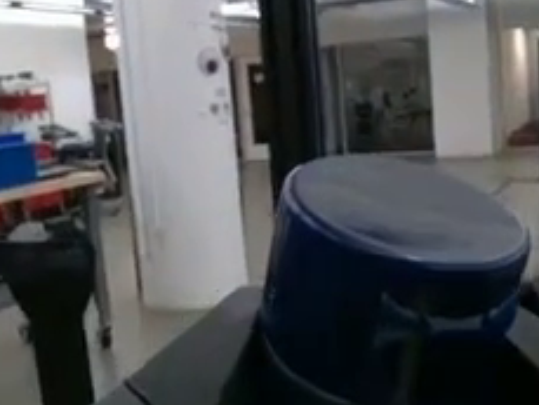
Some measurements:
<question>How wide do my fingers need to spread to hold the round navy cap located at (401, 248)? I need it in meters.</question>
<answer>I'd estimate 0.029m.</answer>
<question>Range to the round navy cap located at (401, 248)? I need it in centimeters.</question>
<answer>Close to 8.3cm.</answer>
